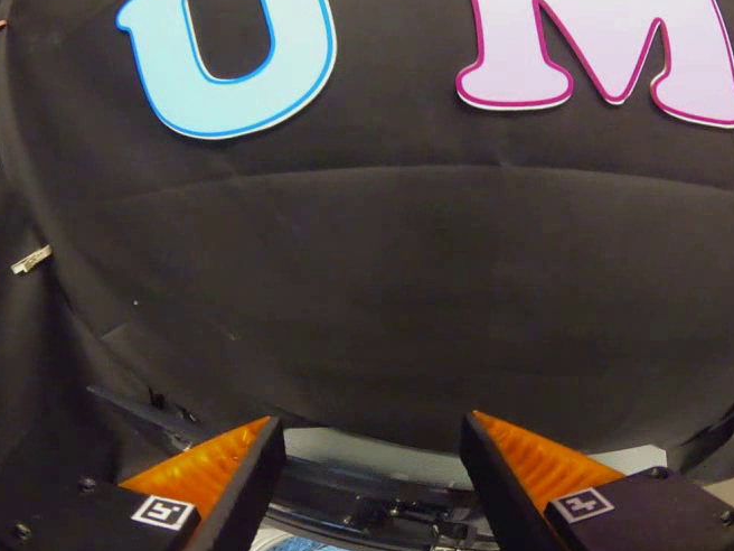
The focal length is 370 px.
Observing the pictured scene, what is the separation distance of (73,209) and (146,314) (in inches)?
12.49

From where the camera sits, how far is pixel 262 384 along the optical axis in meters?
0.774

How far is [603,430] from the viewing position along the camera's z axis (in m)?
0.606

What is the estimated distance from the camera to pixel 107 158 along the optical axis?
468 millimetres

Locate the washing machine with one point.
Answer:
[364, 529]

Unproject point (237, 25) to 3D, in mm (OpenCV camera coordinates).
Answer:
(-149, -325, 303)

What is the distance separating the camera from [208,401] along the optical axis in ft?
3.119

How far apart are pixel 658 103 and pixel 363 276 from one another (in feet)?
1.464

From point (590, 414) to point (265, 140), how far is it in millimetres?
773

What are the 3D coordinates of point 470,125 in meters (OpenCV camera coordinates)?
(0.105, -0.174, 0.335)

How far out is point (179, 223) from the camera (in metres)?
0.521

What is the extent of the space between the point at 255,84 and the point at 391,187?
213 mm

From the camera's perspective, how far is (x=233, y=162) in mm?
431

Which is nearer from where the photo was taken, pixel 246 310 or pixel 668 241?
pixel 668 241

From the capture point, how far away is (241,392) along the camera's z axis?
0.835 m

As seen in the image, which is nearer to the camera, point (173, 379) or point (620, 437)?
point (620, 437)

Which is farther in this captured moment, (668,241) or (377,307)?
(377,307)

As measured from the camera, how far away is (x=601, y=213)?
1.144ft
